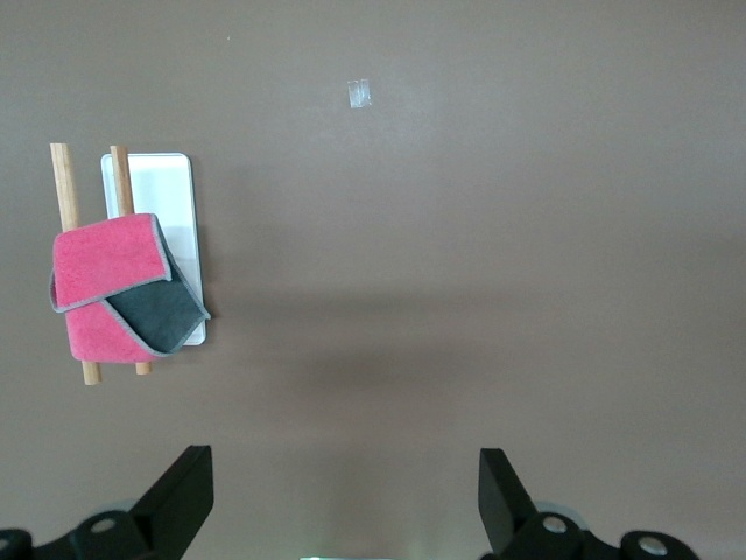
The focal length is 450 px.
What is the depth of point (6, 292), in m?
0.58
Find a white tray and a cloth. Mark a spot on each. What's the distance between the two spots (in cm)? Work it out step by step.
White tray: at (161, 175), depth ≈ 54.4 cm
Cloth: at (122, 294), depth ≈ 45.9 cm
Gap across the image ≈ 14.2 cm
Depth gap = 54.4 - 45.9 = 8.5 cm
Distance = √(gap across the image² + depth gap²) = √(14.2² + 8.5²) = 16.5 cm
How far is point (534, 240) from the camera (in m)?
0.56
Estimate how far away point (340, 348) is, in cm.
58.8
